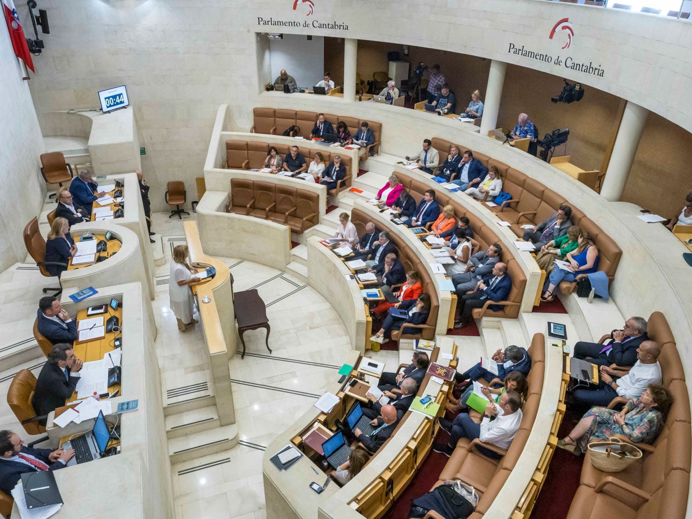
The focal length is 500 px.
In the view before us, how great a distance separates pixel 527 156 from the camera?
9072mm

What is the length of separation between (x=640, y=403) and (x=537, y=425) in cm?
99

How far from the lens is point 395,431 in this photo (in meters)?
5.01

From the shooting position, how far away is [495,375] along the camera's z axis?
19.2 feet

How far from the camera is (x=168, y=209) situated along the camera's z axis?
1375 cm

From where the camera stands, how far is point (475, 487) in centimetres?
456

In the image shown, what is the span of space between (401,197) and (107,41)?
808 cm

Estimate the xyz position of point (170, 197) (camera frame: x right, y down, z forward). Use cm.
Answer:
(-462, -164, 1314)

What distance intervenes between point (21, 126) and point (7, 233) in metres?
2.62

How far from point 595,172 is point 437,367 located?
4678 millimetres

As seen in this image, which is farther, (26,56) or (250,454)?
(26,56)

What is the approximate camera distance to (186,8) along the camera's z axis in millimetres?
11852

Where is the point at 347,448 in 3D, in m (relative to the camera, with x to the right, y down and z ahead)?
(0.02, 1.96, 5.21)

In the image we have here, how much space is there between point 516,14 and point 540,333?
237 inches

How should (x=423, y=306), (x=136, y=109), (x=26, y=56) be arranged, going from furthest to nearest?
1. (x=136, y=109)
2. (x=26, y=56)
3. (x=423, y=306)

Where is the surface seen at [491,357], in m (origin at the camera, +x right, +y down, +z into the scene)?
(1.95, 1.31, 6.76)

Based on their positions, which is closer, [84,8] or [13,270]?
[13,270]

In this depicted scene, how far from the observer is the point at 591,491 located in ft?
13.8

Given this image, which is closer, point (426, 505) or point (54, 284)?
point (426, 505)

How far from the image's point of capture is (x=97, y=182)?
371 inches

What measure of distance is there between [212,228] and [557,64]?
7223mm

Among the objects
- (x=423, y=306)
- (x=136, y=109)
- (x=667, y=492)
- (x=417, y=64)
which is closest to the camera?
(x=667, y=492)

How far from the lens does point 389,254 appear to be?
26.2ft
